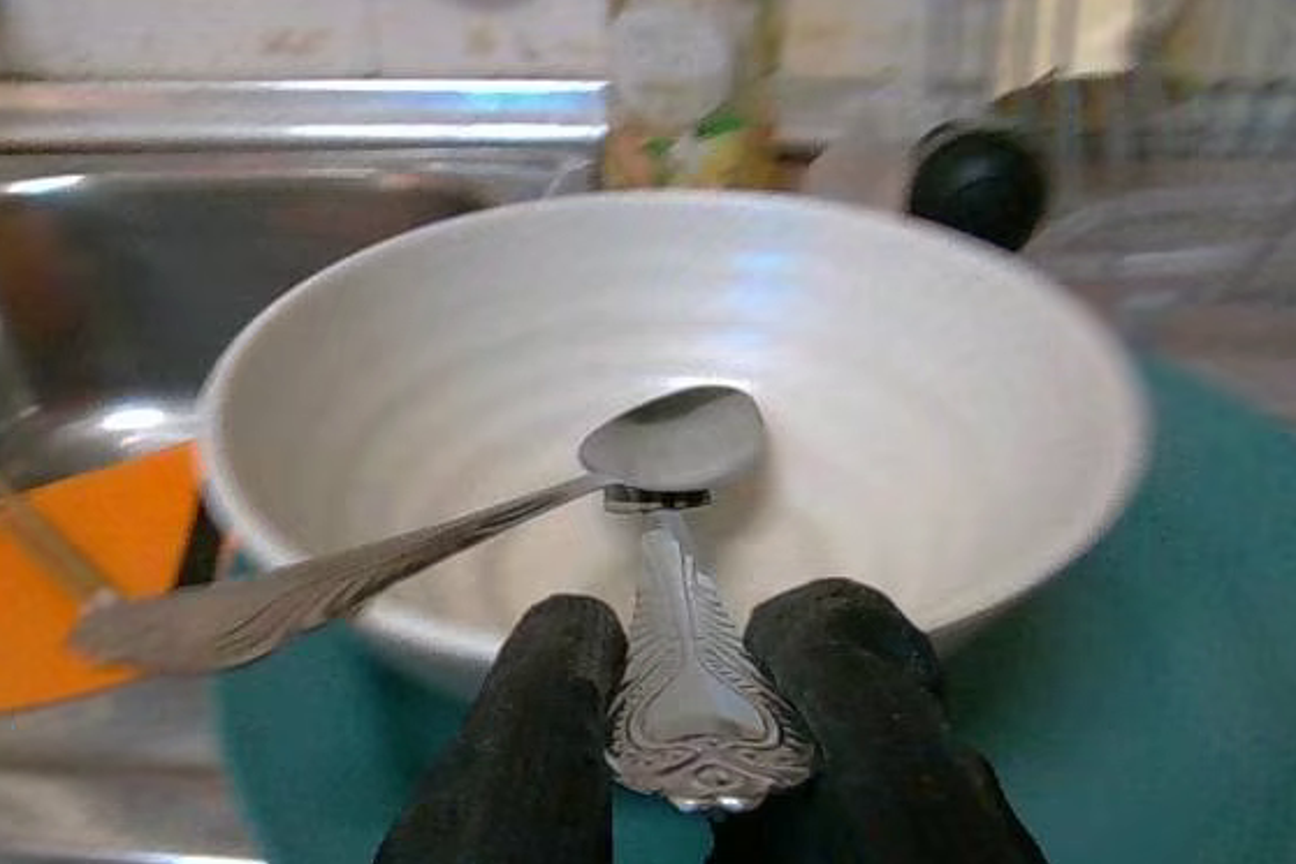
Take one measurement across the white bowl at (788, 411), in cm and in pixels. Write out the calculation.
Physical size ≈ 15.9 cm
Edges: (230, 345), (1143, 454)
Size in the image = √((1143 − 230)² + (454 − 345)²) = 919 px
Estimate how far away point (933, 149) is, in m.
0.331
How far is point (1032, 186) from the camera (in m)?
0.309
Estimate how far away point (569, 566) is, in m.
0.215
